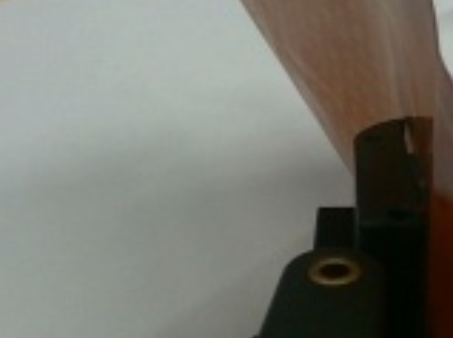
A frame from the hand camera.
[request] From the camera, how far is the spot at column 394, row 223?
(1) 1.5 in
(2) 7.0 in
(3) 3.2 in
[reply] (3)
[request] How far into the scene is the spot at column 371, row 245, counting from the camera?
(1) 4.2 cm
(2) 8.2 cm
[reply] (2)
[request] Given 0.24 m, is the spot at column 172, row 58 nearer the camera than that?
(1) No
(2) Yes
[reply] (1)
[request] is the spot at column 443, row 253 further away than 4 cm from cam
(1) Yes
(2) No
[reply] (1)
